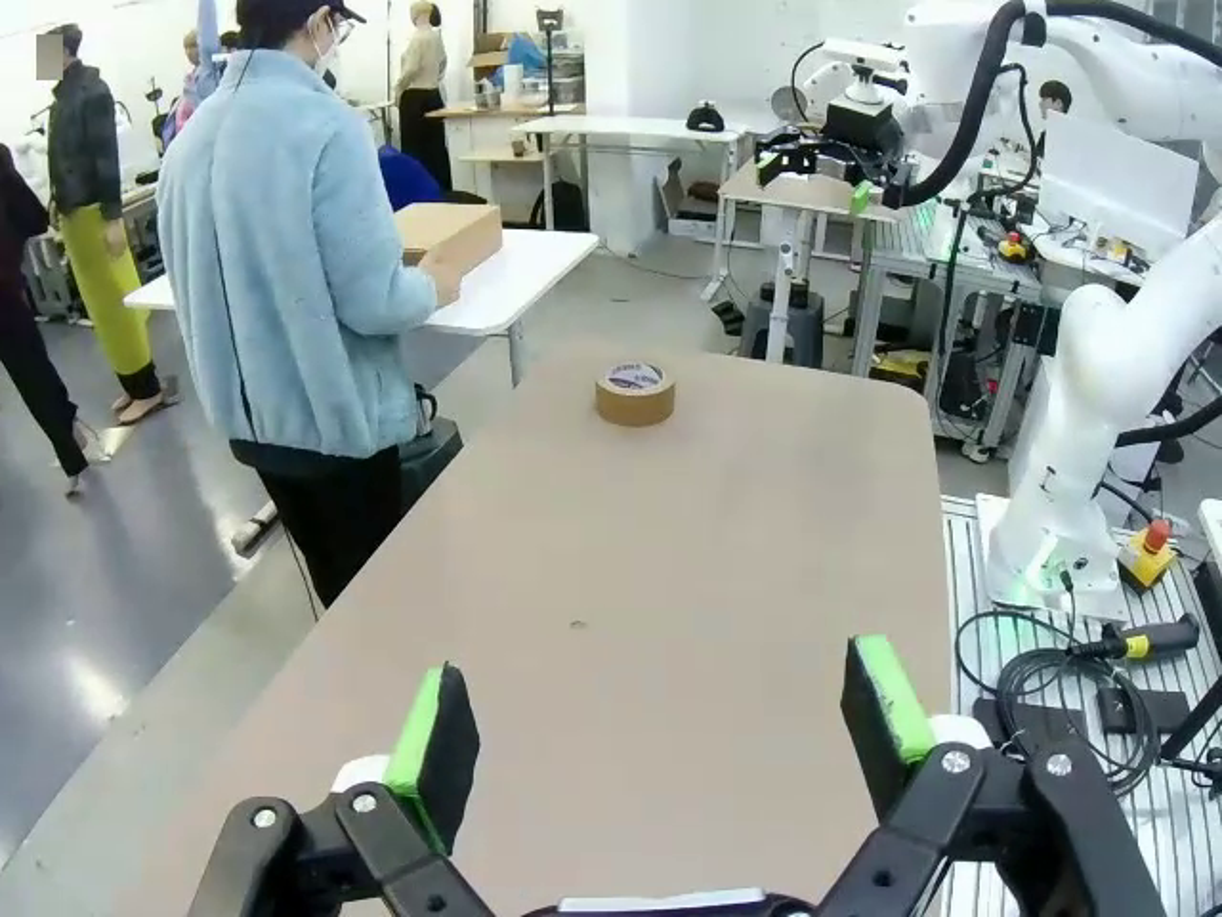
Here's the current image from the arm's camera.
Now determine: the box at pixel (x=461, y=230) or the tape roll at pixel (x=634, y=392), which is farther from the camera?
It would be the box.
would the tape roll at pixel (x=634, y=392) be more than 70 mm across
Yes
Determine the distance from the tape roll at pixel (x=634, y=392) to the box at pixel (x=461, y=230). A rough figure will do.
approx 690 mm
